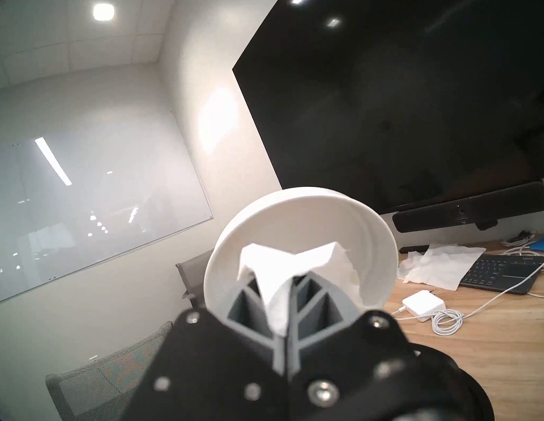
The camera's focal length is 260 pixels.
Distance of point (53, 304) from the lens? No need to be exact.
183 cm
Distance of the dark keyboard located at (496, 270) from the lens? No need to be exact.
57 cm
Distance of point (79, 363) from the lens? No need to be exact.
183 cm
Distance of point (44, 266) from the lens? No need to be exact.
184 cm
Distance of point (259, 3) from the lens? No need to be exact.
119 cm
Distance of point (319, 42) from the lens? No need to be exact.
85 cm
